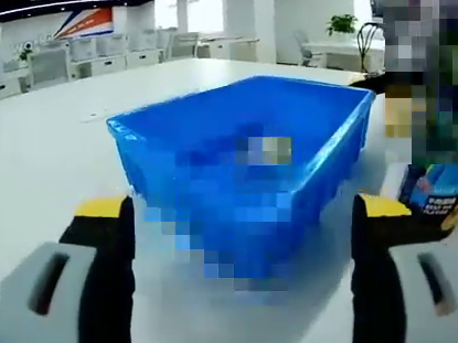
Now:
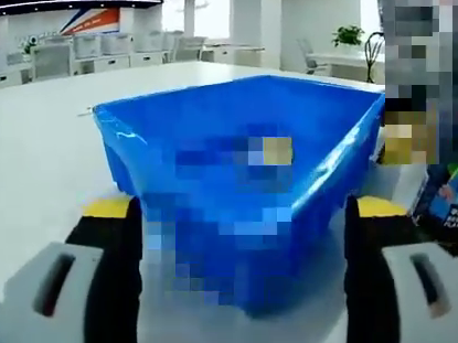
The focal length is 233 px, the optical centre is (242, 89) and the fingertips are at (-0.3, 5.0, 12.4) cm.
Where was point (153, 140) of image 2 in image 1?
[162, 145]
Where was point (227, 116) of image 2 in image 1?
[228, 117]
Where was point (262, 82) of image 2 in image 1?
[258, 83]
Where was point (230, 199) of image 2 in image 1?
[234, 194]
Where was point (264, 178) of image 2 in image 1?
[264, 173]
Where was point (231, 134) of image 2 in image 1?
[231, 134]
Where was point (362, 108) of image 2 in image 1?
[352, 105]
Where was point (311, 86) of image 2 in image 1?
[305, 86]
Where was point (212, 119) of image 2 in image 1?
[214, 121]
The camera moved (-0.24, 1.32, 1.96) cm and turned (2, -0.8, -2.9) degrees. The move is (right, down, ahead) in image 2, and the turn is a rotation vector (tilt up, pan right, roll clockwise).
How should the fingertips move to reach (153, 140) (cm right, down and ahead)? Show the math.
Match in image 1: (162, 145)
Lens distortion: small
Without the rotation = (162, 145) rotated by (-2, 0.8, 2.9) degrees = (162, 149)
Parallax in x = 162 - 153 = 9 px, too small to triangulate
Estimated depth ≈ 19.2 cm
Right of the camera ≈ -7.8 cm
Down from the camera ≈ 4.6 cm
Offset = (right, down, depth) - fingertips = (-7.8, 4.6, 19.2) - (-0.3, 5.0, 12.4) = (-7.5, -0.4, 6.8) cm
Would the fingertips close on that exact spot? no
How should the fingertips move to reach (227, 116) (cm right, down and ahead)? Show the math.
Match in image 1: (228, 117)
Lens distortion: small
Without the rotation = (228, 117) rotated by (-2, 0.8, 2.9) degrees = (230, 125)
Parallax in y = 125 - 116 = 9 px, too small to triangulate
Estimated depth ≈ 25.8 cm
Right of the camera = (x - centre x) · depth / focal length = (227 - 242) · 25.8 / 233 = -1.7 cm
Down from the camera = (y - centre y) · depth / focal length = (116 - 89) · 25.8 / 233 = 3.0 cm
Offset = (right, down, depth) - fingertips = (-1.7, 3.0, 25.8) - (-0.3, 5.0, 12.4) = (-1.4, -2.0, 13.4) cm
Would the fingertips close on that exact spot? no
